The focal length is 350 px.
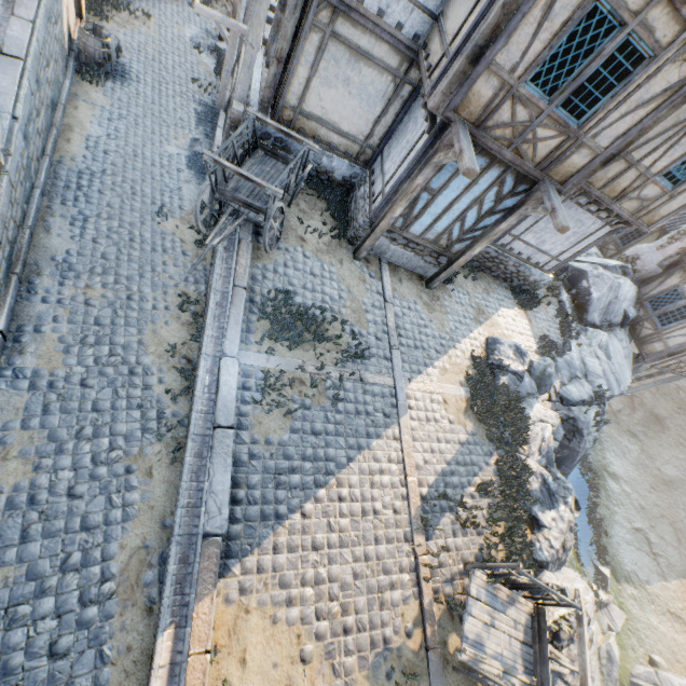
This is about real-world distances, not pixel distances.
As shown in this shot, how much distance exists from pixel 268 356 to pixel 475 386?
5829 millimetres

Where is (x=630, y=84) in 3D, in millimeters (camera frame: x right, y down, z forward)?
(5108, -4585, 6128)

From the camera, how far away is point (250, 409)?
6559mm

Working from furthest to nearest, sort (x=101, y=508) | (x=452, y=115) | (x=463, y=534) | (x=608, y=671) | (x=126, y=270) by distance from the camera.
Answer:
(x=608, y=671), (x=126, y=270), (x=463, y=534), (x=452, y=115), (x=101, y=508)

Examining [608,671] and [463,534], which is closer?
[463,534]

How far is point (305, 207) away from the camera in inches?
383

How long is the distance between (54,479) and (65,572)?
139 cm

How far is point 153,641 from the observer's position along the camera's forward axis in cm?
498

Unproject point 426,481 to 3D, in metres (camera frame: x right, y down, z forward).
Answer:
(1.88, 3.11, 7.73)

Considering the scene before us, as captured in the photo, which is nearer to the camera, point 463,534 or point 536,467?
point 463,534

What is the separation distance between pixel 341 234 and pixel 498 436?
6.93 m

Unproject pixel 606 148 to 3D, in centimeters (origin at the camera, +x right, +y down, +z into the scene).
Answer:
(546, -402, 714)

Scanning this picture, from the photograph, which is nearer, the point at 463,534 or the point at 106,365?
the point at 106,365

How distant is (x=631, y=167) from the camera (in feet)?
28.5

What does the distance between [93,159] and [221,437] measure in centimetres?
967

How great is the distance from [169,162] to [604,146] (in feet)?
40.1

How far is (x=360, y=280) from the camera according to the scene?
31.2 ft

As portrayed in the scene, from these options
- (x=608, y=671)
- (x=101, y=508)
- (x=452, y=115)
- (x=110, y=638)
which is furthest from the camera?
(x=608, y=671)

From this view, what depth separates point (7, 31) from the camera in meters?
7.42

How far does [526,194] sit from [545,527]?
8.12m

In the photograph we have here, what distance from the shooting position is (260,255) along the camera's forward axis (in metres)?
8.25

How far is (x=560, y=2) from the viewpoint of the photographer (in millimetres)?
5262

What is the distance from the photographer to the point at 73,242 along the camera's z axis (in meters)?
8.22
